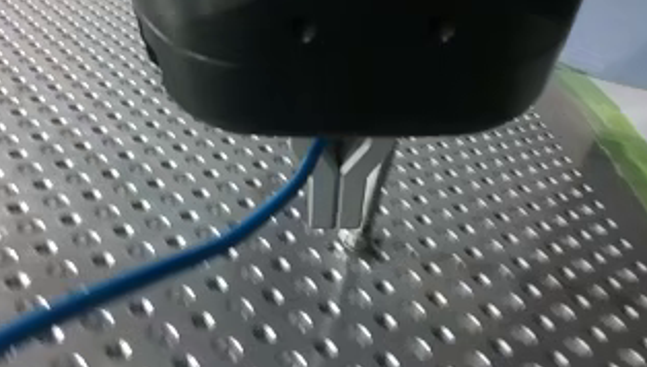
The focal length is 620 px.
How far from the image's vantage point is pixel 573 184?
36.7cm

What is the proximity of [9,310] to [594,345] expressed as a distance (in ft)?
0.650

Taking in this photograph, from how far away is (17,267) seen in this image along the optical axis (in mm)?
199

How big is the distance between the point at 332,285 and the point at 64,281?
9.2 centimetres

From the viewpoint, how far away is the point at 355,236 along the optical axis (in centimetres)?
25.9

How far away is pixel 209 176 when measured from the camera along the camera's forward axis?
0.942ft

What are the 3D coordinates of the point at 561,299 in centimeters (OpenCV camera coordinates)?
(9.4, 4.6, 25.4)

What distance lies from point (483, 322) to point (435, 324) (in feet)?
0.063

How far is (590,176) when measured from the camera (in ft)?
1.258

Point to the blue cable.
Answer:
(155, 267)

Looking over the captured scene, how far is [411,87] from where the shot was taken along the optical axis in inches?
3.34

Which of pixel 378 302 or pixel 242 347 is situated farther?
pixel 378 302

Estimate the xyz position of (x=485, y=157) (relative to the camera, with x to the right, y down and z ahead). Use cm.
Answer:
(9.5, -1.5, 37.5)

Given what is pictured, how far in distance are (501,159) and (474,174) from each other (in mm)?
37

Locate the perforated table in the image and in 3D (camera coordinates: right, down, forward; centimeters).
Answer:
(50, 122), at (-13.2, -2.9, 29.6)

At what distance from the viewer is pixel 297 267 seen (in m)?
0.234

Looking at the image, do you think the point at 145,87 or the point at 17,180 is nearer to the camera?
the point at 17,180

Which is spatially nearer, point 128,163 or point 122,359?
point 122,359

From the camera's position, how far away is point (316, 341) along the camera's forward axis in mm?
200
